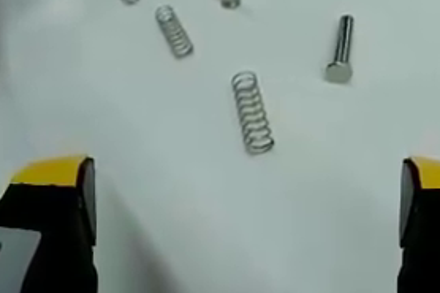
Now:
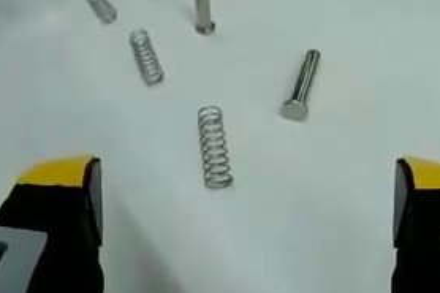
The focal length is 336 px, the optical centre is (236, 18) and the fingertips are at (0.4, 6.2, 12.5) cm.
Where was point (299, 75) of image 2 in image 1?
[337, 39]
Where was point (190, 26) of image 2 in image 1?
[215, 1]
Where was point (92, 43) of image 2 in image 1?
[116, 24]
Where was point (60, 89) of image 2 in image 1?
[86, 69]
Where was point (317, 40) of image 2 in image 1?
[347, 8]
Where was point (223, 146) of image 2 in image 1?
[262, 110]
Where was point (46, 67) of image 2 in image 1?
[70, 49]
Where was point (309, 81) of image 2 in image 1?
[347, 45]
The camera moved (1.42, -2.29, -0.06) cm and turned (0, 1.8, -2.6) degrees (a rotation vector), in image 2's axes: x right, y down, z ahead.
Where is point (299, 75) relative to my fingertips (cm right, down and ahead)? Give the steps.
In image 1: (337, 39)
Lens distortion: small
Without the rotation = (337, 39) rotated by (0, -1.8, 2.6) degrees = (325, 43)
Parallax in y = 43 - 75 = -32 px
Pixels from centre = 43 - 18 = 25 px
Depth = (focal length · move down - pixels from centre · move ahead) / parallax = (336 · (-2.29) - 25 · (-0.06)) / (-32) = (-769.44 - (-1.5)) / (-32) = -767.94 / (-32) = 24.0 cm
Right of the camera ≈ 4.6 cm
Down from the camera ≈ 4.2 cm
Offset = (right, down, depth) - fingertips = (4.6, 4.2, 24.0) - (0.4, 6.2, 12.5) = (4.2, -2.0, 11.5) cm
Would closing now pinch that exact spot? no
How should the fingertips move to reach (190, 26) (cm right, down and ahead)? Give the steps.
In image 1: (215, 1)
Lens distortion: small
Without the rotation = (215, 1) rotated by (0, -1.8, 2.6) degrees = (205, 0)
Parallax in y = 0 - 26 = -26 px
Pixels from centre = 0 - 18 = -18 px
Depth = (focal length · move down - pixels from centre · move ahead) / parallax = (336 · (-2.29) - (-18) · (-0.06)) / (-26) = (-769.44 - 1.08) / (-26) = -770.52 / (-26) = 29.6 cm
Right of the camera = (x - centre x) · depth / focal length = (190 - 236) · 29.6 / 336 = -4.1 cm
Down from the camera = (y - centre y) · depth / focal length = (26 - 18) · 29.6 / 336 = 0.7 cm
Offset = (right, down, depth) - fingertips = (-4.1, 0.7, 29.6) - (0.4, 6.2, 12.5) = (-4.5, -5.5, 17.1) cm
Would closing now pinch that exact spot? no
